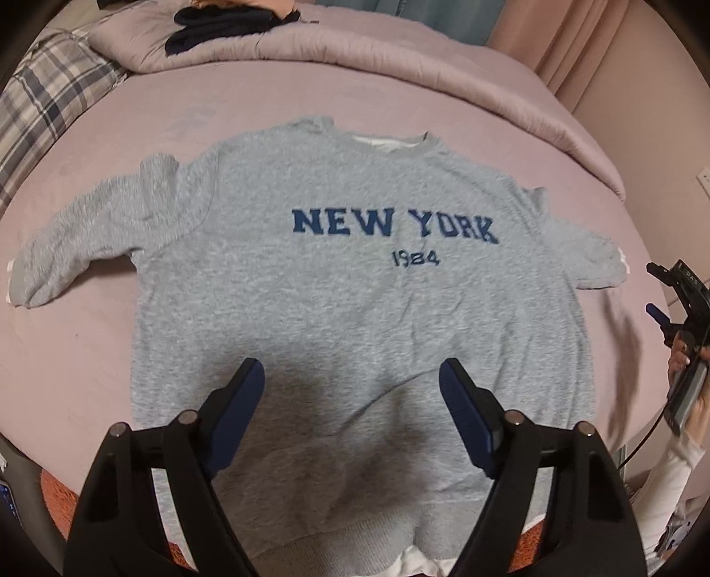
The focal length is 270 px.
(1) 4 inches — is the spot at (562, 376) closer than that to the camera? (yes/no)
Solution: No
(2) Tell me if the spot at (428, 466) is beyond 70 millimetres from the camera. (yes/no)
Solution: Yes
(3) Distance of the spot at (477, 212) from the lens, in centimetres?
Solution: 27.8
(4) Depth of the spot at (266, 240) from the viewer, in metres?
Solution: 0.208
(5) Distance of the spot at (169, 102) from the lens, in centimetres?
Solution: 29.7
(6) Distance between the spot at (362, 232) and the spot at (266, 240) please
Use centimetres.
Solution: 8.2
